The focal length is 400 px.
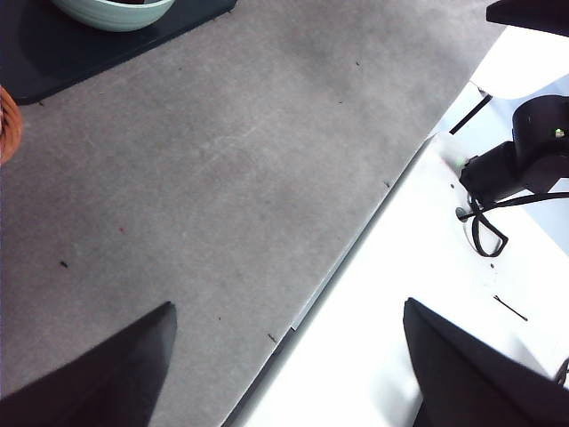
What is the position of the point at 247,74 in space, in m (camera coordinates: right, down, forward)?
(-0.044, -0.139, 0.404)

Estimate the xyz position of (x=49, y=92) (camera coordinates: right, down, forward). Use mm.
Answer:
(-178, -90, 299)

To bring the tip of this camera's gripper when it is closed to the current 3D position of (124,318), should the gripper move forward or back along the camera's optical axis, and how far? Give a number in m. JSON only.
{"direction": "forward", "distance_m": 0.151}

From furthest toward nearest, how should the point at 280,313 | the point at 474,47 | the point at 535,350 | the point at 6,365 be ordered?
the point at 474,47, the point at 535,350, the point at 280,313, the point at 6,365

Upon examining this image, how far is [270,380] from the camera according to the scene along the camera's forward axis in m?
0.31

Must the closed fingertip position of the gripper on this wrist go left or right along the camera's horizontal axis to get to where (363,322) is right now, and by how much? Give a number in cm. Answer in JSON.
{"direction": "right", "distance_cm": 6.5}

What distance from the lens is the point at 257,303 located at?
12.80 inches

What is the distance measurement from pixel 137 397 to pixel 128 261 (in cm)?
20.7

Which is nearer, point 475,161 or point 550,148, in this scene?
point 550,148

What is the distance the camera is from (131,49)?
1.128ft

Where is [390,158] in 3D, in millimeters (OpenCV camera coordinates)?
(115, -64, 466)

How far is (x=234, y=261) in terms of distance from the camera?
32.8 cm

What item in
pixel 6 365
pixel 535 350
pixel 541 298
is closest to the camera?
pixel 6 365

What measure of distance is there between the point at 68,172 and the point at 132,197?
46 mm

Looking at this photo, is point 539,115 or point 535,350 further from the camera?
point 535,350

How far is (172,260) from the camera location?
0.998ft

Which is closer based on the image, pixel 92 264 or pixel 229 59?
pixel 92 264

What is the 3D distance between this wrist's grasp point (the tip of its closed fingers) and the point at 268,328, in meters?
0.21

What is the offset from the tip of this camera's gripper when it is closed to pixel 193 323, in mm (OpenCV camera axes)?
(-72, 50, 173)

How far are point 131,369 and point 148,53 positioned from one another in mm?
328

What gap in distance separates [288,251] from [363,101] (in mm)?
224

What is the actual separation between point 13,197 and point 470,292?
43.7 cm

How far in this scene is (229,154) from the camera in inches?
14.21

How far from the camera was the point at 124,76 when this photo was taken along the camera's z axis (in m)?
0.34

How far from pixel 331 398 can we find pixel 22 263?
0.801 ft

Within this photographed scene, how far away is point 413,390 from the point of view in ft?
1.21

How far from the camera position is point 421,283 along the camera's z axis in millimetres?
421
